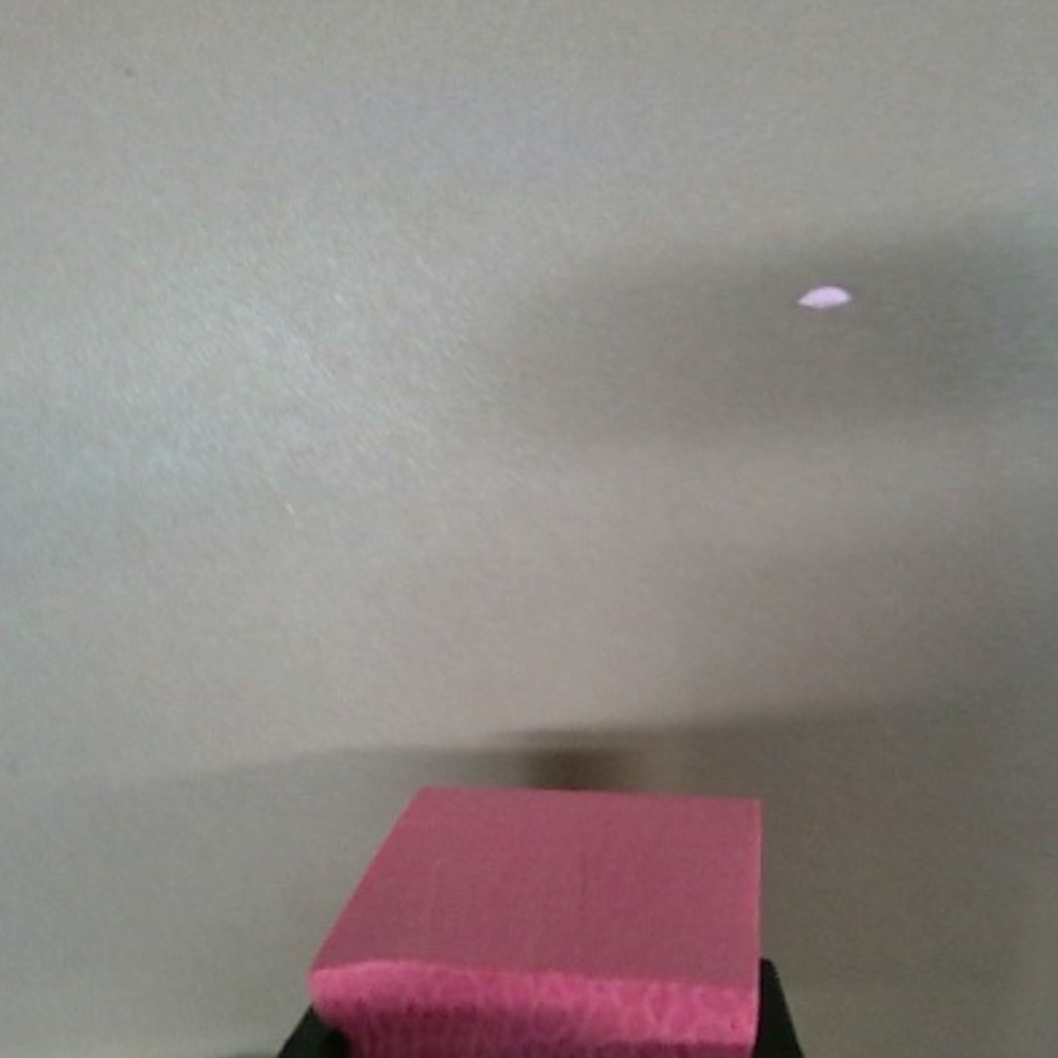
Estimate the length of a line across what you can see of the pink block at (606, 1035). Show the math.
True size: about 5.2 cm
Edges: (349, 1035), (753, 1035)
Apparent size = 753 - 349 = 404 px
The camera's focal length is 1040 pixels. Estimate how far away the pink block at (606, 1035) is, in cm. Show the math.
Depth = focal length * true size / apparent size = 1040 * 5.2 / 404 = 13.4 cm
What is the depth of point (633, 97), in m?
0.182
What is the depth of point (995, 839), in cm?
21.9
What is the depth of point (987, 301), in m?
0.190
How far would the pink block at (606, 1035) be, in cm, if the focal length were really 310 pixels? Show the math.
Depth = focal length * true size / apparent size = 310 * 5.2 / 404 = 4.0 cm
